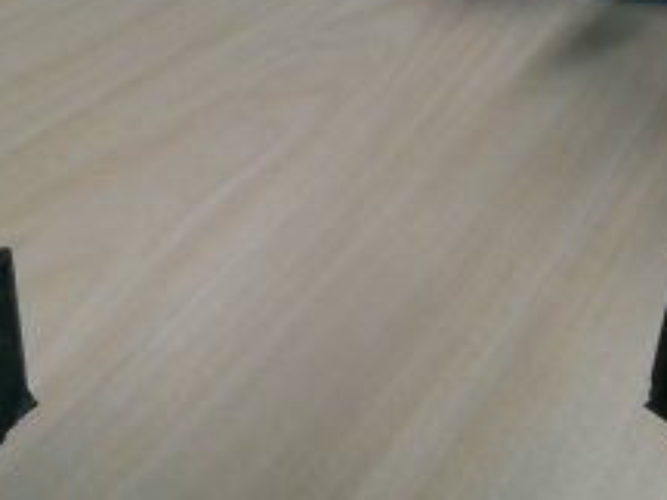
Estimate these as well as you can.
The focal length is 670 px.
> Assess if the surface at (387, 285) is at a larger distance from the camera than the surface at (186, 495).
Yes
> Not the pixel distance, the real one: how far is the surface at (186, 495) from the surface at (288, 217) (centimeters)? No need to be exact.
8 cm
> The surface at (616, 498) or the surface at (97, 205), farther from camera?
The surface at (97, 205)
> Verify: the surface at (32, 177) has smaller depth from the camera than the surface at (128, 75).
Yes
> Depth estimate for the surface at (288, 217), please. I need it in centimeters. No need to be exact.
19 cm
